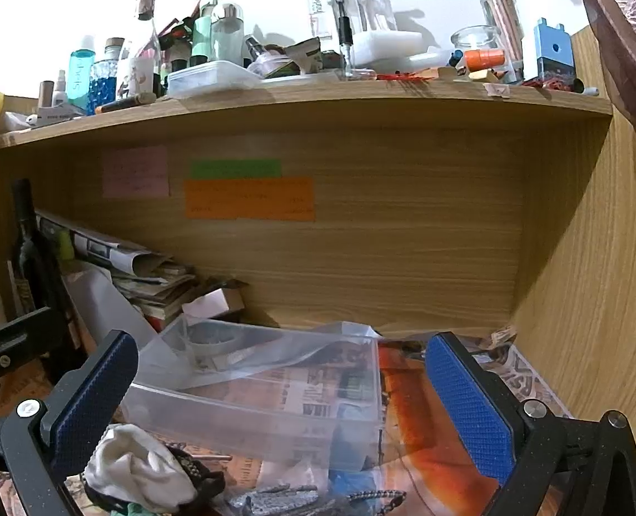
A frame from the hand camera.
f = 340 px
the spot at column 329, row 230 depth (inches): 19.5
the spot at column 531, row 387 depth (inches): 14.7
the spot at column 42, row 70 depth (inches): 19.1
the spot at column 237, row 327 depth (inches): 16.6
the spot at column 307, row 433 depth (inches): 10.7
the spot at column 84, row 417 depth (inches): 2.6
